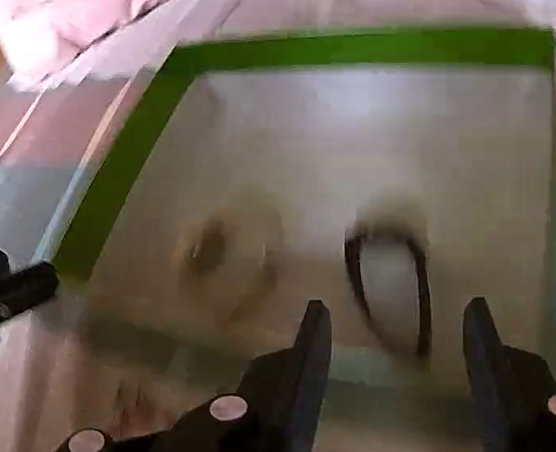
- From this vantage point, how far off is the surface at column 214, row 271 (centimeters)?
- 32cm
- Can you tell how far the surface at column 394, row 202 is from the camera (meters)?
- 0.30m
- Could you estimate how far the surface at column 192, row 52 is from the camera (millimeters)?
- 362mm
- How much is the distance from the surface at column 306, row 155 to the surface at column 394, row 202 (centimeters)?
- 8cm
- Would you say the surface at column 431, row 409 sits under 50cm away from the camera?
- yes
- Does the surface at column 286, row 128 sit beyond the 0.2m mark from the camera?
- yes
